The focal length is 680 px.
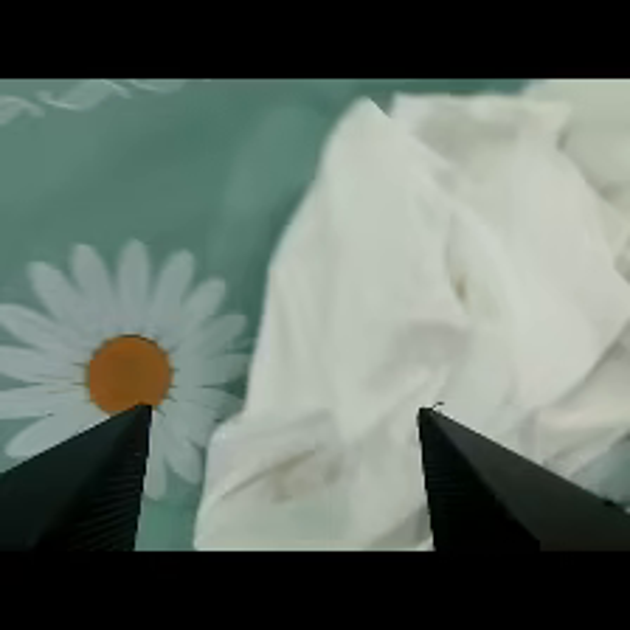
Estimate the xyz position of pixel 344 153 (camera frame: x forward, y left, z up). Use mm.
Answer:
(314, -24, 80)

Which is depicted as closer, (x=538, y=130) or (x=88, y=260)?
(x=88, y=260)

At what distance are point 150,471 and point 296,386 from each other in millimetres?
79

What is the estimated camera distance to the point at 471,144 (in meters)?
0.34

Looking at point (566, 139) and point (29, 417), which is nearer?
point (29, 417)

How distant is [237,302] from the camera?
0.31m

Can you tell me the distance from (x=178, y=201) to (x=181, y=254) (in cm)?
2.3

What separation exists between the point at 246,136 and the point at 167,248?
0.06m

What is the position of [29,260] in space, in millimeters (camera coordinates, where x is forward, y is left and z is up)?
(271, 106, 27)

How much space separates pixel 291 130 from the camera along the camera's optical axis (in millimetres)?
304

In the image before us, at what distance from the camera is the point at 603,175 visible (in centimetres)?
38.6

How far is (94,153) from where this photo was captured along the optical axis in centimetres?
27.1

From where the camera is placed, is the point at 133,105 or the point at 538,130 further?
the point at 538,130

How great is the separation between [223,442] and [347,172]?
0.14 m

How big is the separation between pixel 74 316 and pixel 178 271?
0.158 ft

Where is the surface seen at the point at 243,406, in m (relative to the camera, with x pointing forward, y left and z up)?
(0.328, 0.024, -0.039)

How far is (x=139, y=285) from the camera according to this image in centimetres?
29.2

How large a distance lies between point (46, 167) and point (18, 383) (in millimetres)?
89

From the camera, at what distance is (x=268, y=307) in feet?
1.04

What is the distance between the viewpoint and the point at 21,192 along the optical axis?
0.26 meters

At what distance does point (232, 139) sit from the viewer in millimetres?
293
